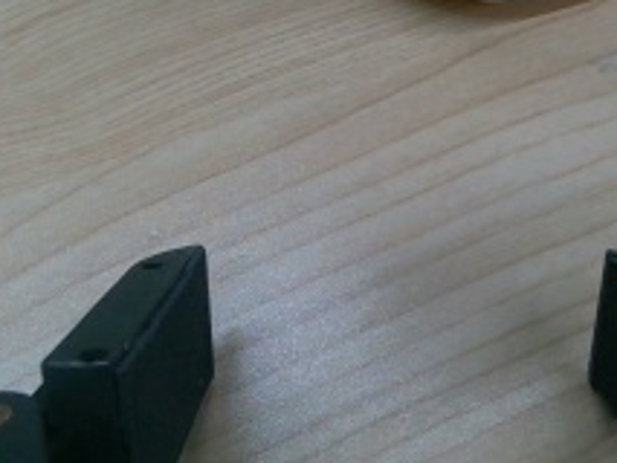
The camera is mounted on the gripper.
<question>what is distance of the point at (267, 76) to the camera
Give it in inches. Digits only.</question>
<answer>5.6</answer>
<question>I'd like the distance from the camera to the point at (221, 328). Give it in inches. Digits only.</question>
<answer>4.4</answer>
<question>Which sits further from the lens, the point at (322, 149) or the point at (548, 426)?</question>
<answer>point at (322, 149)</answer>
